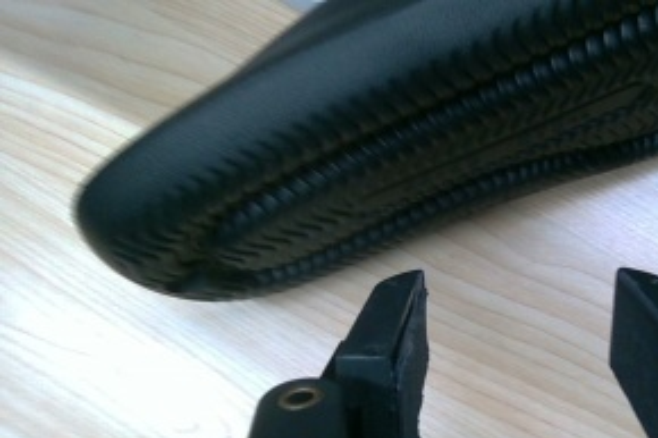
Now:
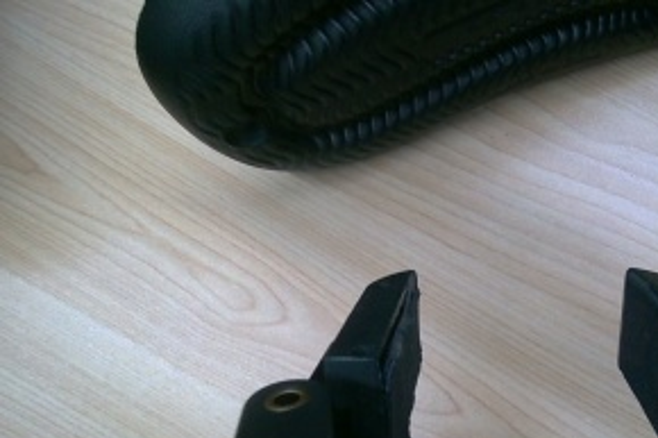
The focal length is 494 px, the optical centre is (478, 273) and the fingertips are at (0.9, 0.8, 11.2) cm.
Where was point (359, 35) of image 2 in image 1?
[295, 204]
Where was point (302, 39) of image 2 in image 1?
[239, 211]
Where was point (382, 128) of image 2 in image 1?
[325, 262]
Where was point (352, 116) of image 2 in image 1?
[293, 259]
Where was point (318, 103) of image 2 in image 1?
[257, 255]
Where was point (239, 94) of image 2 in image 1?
[177, 256]
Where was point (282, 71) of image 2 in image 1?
[220, 235]
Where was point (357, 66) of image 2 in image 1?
[293, 226]
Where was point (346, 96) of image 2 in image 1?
[285, 247]
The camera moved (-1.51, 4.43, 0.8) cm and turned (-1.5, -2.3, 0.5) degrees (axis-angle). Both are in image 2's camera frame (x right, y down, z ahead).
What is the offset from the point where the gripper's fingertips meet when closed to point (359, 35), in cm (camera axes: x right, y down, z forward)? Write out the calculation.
In image 1: (295, 204)
Lens distortion: small
Corrected for the turn = (295, 204) rotated by (1.5, 2.3, -0.5) degrees = (316, 193)
Disparity in y = 193 - 35 = 158 px
Pixels from centre = 193 - 273 = -80 px
Depth = (focal length * move down - pixels from centre * move ahead) / disparity = (494 * 4.43 - (-80) * 0.8) / 158 = (2188.42 - (-64)) / 158 = 2252.42 / 158 = 14.3 cm
Right of the camera = (x - centre x) * depth / focal length = (359 - 478) * 14.3 / 494 = -3.4 cm
Down from the camera = (y - centre y) * depth / focal length = (35 - 273) * 14.3 / 494 = -6.9 cm
From the fingertips = (right, down, depth) - fingertips = (-3.4, -6.9, 14.3) - (0.9, 0.8, 11.2) = (-4.3, -7.7, 3.1) cm
Would closing now pinch that exact spot? no
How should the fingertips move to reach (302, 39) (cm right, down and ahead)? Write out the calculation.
In image 1: (239, 211)
Lens distortion: small
Corrected for the turn = (239, 211) rotated by (1.5, 2.3, -0.5) degrees = (262, 201)
Disparity in y = 201 - 39 = 162 px
Pixels from centre = 201 - 273 = -72 px
Depth = (focal length * move down - pixels from centre * move ahead) / disparity = (494 * 4.43 - (-72) * 0.8) / 162 = (2188.42 - (-57.6)) / 162 = 2246.02 / 162 = 13.9 cm
Right of the camera = (x - centre x) * depth / focal length = (302 - 478) * 13.9 / 494 = -5.0 cm
Down from the camera = (y - centre y) * depth / focal length = (39 - 273) * 13.9 / 494 = -6.6 cm
From the fingertips = (right, down, depth) - fingertips = (-5.0, -6.6, 13.9) - (0.9, 0.8, 11.2) = (-5.9, -7.4, 2.7) cm
Would closing now pinch that exact spot? no
